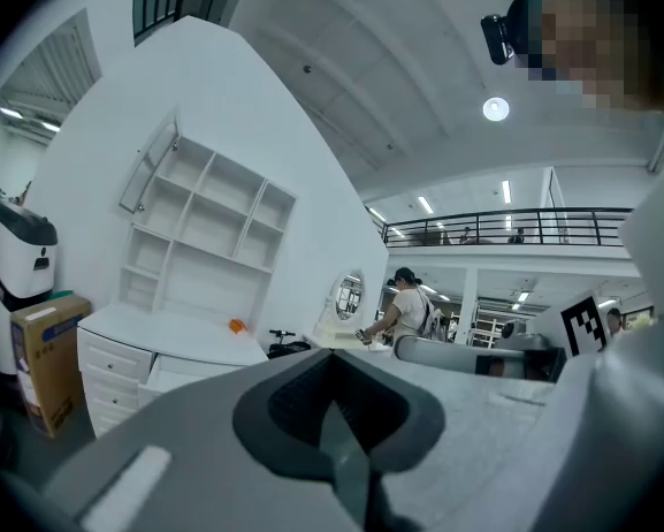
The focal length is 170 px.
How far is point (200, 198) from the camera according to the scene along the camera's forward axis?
0.93 meters

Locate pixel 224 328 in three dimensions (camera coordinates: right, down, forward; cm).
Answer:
(-77.5, 45.8, 110.6)

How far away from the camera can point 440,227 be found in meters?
3.77

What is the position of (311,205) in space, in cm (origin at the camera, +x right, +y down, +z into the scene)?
(-19.7, -57.8, 159.8)

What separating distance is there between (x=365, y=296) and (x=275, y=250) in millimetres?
1327

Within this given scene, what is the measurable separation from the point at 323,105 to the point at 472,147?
3.83m

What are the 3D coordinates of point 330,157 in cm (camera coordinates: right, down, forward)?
(-1.1, -120.5, 173.5)

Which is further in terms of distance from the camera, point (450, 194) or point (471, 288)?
point (450, 194)

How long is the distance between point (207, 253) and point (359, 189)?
16.100 ft

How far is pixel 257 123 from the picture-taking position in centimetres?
118.5

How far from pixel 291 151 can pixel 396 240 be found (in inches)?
141.43

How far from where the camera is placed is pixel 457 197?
4.40 m

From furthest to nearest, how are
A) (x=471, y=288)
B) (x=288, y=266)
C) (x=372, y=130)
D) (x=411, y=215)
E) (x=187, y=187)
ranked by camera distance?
(x=411, y=215), (x=372, y=130), (x=471, y=288), (x=288, y=266), (x=187, y=187)

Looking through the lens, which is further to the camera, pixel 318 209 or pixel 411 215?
pixel 411 215

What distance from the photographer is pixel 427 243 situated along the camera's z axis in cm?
387.4

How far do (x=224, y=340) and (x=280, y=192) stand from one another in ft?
3.61

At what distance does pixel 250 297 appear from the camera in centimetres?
132.4

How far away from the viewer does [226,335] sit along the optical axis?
1.01 m

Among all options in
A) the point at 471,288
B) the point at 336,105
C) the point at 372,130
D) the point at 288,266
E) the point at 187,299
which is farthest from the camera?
the point at 372,130

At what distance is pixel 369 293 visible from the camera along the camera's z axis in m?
2.23

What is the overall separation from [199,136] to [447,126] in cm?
512.5

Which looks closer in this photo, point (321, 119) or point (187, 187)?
point (187, 187)

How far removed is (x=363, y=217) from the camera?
82.49 inches
